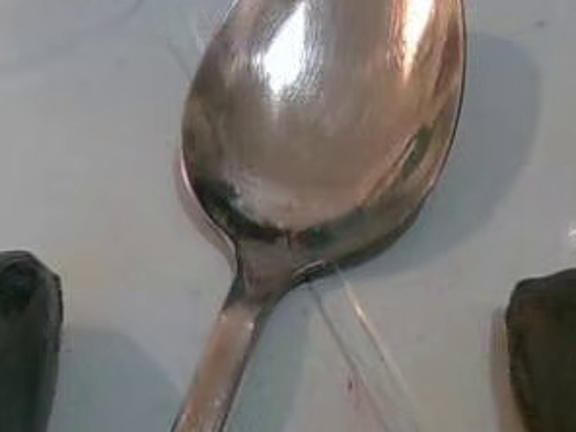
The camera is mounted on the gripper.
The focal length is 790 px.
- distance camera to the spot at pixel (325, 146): 11.3 centimeters
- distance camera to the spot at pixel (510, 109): 13.7 centimeters
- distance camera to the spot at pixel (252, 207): 11.2 centimeters
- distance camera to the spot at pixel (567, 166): 12.9 centimeters
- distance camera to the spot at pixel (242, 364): 10.3 centimeters
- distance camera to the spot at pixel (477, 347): 10.7 centimeters
